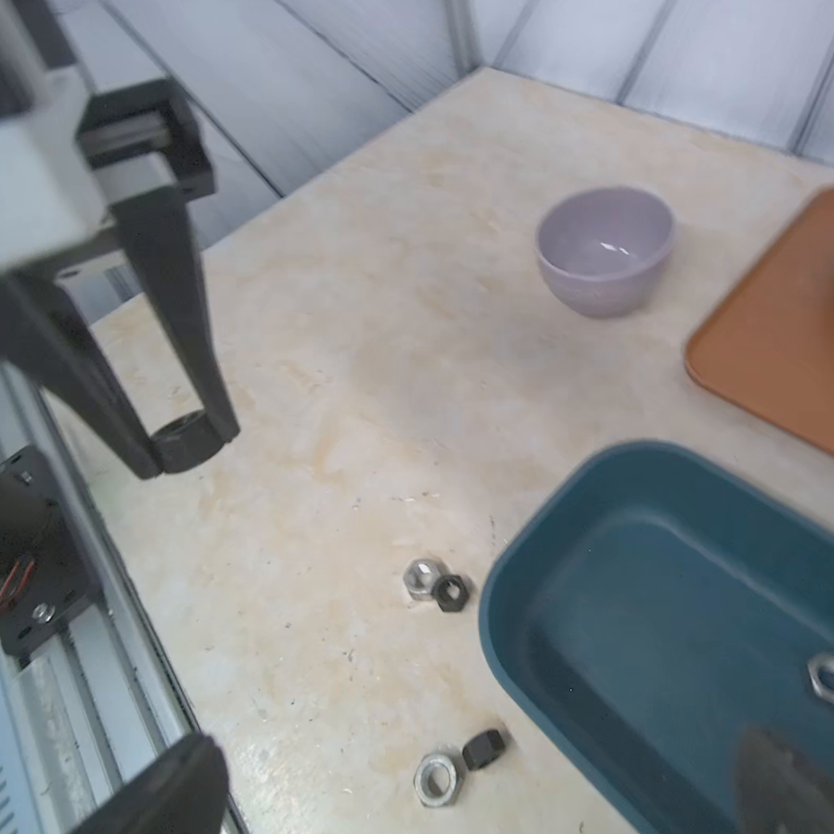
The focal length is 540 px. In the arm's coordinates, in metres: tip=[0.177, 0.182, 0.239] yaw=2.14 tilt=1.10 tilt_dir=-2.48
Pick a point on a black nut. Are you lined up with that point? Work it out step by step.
Black nut: pixel (484, 749)
Going straight down, the gripper lands at: (566, 820)
Gap right in the picture ≈ -0.042 m
Gap up in the picture ≈ 0.029 m
Picture right, in the arm's axes = (cos(yaw), sin(yaw)) = (cos(2.14), sin(2.14)) = (-0.539, 0.842)
Picture up, in the arm's axes = (-sin(yaw), cos(yaw)) = (-0.842, -0.539)
Move = gap right · picture right + gap up · picture up = -0.042 · (-0.539, 0.842) + 0.029 · (-0.842, -0.539) = (-0.002, -0.051) m
New position = tip + move = (0.177, 0.182) + (-0.002, -0.051) = (0.175, 0.131) m
Distance to move = √((-0.002)² + (-0.051)²) = 0.051 m
Lined up (within 0.02 m)? 0.051 ≥ 0.02, so no
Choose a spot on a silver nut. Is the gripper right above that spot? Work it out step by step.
Silver nut: pixel (436, 781)
Going straight down, the gripper lands at: (566, 820)
Gap right in the picture ≈ -0.071 m
Gap up in the picture ≈ 0.017 m
Picture right, in the arm's axes = (cos(yaw), sin(yaw)) = (cos(2.14), sin(2.14)) = (-0.539, 0.842)
Picture up, in the arm's axes = (-sin(yaw), cos(yaw)) = (-0.842, -0.539)
Move = gap right · picture right + gap up · picture up = -0.071 · (-0.539, 0.842) + 0.017 · (-0.842, -0.539) = (0.024, -0.069) m
New position = tip + move = (0.177, 0.182) + (0.024, -0.069) = (0.201, 0.113) m
Distance to move = √(0.024² + (-0.069)²) = 0.073 m
Lined up (within 0.02 m)? 0.073 ≥ 0.02, so no
